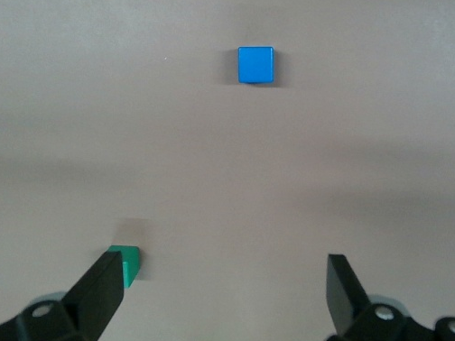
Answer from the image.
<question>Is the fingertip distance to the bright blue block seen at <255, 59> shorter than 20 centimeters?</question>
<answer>No</answer>
